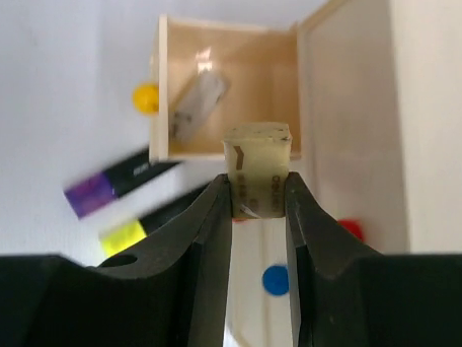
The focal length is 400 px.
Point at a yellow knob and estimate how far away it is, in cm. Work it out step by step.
Pixel: (146, 97)
Edge pixels: (145, 83), (145, 115)
Span in the image = 115 − 83 = 32 px
Physical span ≈ 1.8 cm
Depth = focal length × physical span / span in the image = 400 × 1.8 / 32 = 22.5 cm
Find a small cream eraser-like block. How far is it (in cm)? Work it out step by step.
Pixel: (259, 150)
Edge pixels: (257, 123), (257, 218)
Span in the image = 218 − 123 = 95 px
Physical span ≈ 3.4 cm
Depth = focal length × physical span / span in the image = 400 × 3.4 / 95 = 14.3 cm
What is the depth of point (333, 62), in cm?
19.4
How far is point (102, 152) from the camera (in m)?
0.328
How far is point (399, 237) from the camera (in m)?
0.150
